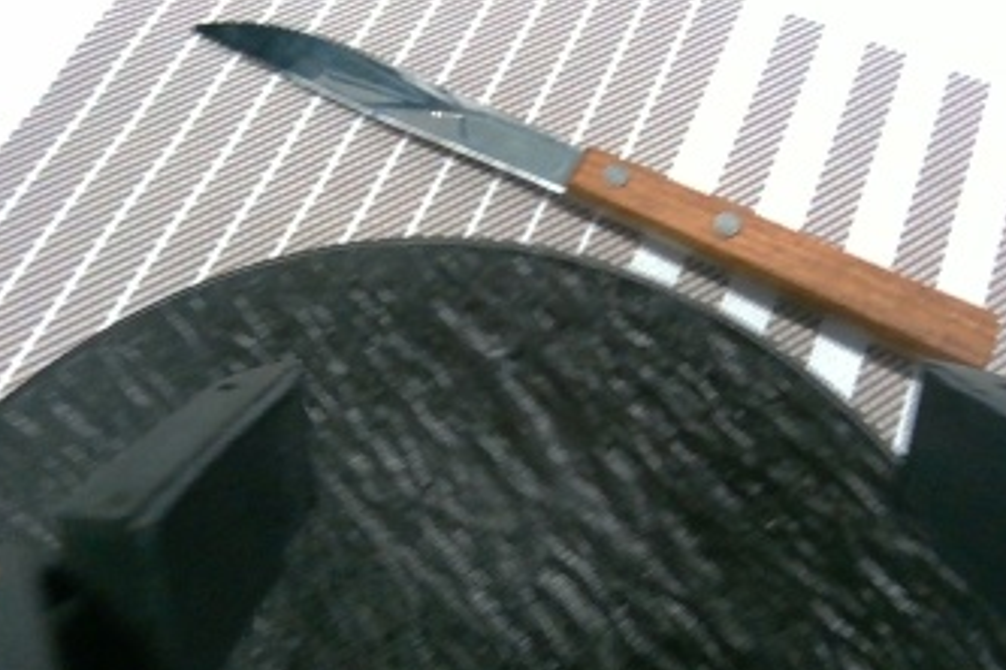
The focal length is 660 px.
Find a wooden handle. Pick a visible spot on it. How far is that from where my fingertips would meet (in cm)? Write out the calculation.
Where the fingertips would meet: at (594, 400), depth ≈ 11.2 cm
Wooden handle: at (931, 327), depth ≈ 13.6 cm
Forward = object depth - fingertip depth = 13.6 - 11.2 = 2.4 cm
Right of the fingertips ≈ 7.3 cm
Down from the fingertips ≈ -1.3 cm
Total distance = sqrt(forward^2 + right^2 + down^2) = sqrt(2.4^2 + 7.3^2 + (-1.3)^2) = 7.8 cm
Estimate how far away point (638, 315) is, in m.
0.125
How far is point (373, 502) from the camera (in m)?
0.122
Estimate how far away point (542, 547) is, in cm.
12.1
